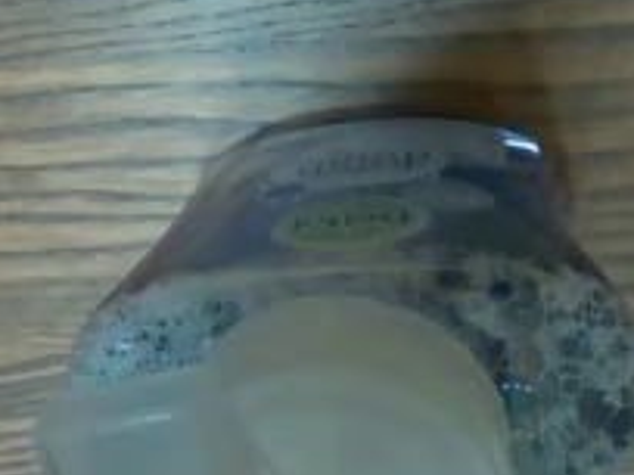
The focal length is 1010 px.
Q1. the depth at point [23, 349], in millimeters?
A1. About 256 mm.

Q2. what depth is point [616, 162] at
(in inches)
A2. About 8.8 in.

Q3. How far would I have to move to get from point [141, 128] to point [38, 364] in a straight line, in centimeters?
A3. About 6.9 cm.

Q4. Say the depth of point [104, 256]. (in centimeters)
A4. About 24.5 cm.

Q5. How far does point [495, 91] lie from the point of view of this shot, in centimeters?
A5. About 22.2 cm.

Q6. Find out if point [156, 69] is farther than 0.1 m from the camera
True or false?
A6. True.

